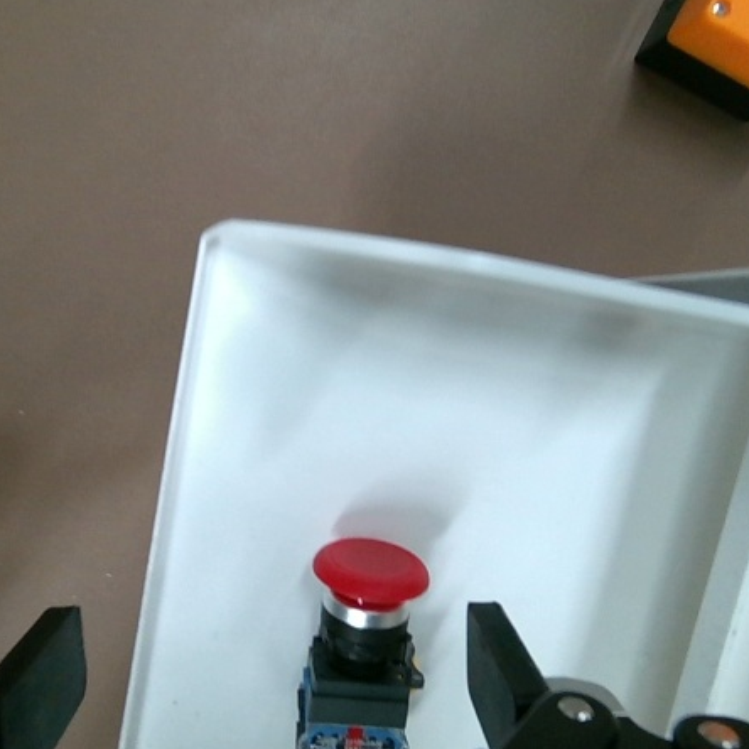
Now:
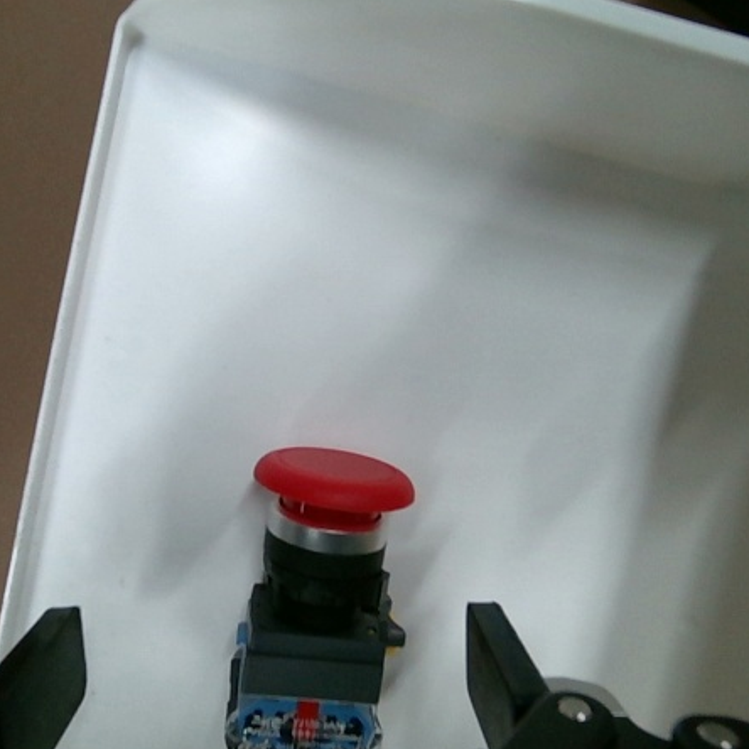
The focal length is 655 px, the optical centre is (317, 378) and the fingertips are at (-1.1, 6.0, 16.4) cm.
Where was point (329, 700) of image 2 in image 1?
[370, 726]
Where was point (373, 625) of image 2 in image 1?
[401, 671]
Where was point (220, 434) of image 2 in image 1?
[285, 529]
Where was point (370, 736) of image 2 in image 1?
out of view
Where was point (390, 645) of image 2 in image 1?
[413, 687]
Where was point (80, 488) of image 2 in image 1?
[185, 570]
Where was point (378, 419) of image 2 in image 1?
[403, 514]
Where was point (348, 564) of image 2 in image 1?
[382, 634]
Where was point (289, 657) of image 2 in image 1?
[342, 697]
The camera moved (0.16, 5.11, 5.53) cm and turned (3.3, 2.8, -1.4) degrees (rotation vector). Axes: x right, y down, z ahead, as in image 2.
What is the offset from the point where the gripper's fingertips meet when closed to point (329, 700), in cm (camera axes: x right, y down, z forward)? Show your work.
Match in image 1: (370, 726)
Lens distortion: small
With the camera's turn undone = (370, 726) rotated by (-3.3, -2.8, 1.4) degrees = (330, 776)
Disparity in y = 776 - 700 = 76 px
Pixels from centre = 776 - 378 = 398 px
Depth = (focal length * move down - pixels from centre * move ahead) / disparity = (655 * 5.11 - 398 * 5.53) / 76 = (3347.05 - 2200.94) / 76 = 1146.11 / 76 = 15.1 cm
Right of the camera = (x - centre x) * depth / focal length = (329 - 317) * 15.1 / 655 = 0.3 cm
Down from the camera = (y - centre y) * depth / focal length = (700 - 378) * 15.1 / 655 = 7.4 cm
From the fingertips = (right, down, depth) - fingertips = (0.3, 7.4, 15.1) - (-1.1, 6.0, 16.4) = (1.4, 1.4, -1.3) cm
Would closing now pinch that exact spot? maybe
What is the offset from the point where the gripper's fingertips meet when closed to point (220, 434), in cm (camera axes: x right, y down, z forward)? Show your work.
Match in image 1: (285, 529)
Lens distortion: small
With the camera's turn undone = (285, 529) rotated by (-3.3, -2.8, 1.4) degrees = (248, 569)
Disparity in y = 569 - 434 = 135 px
Pixels from centre = 569 - 378 = 191 px
Depth = (focal length * move down - pixels from centre * move ahead) / disparity = (655 * 5.11 - 191 * 5.53) / 135 = (3347.05 - 1056.23) / 135 = 2290.82 / 135 = 17.0 cm
Right of the camera = (x - centre x) * depth / focal length = (220 - 317) * 17.0 / 655 = -2.5 cm
Down from the camera = (y - centre y) * depth / focal length = (434 - 378) * 17.0 / 655 = 1.5 cm
From the fingertips = (right, down, depth) - fingertips = (-2.5, 1.5, 17.0) - (-1.1, 6.0, 16.4) = (-1.4, -4.5, 0.6) cm
Would closing now pinch that exact spot? no
